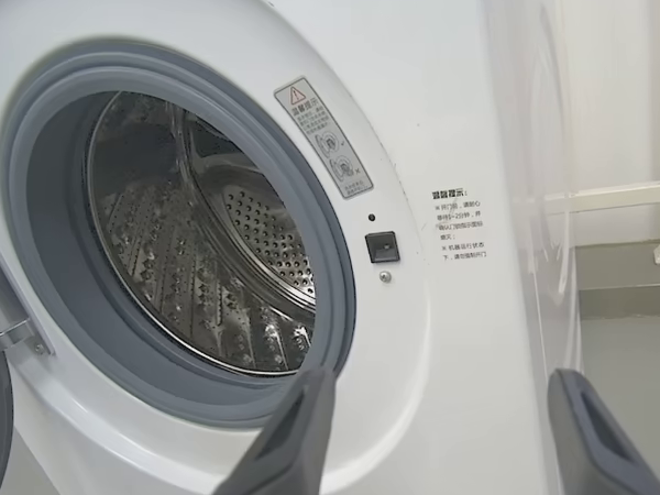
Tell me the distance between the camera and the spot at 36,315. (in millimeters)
530
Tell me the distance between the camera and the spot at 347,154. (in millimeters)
340
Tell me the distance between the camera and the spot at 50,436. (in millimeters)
584
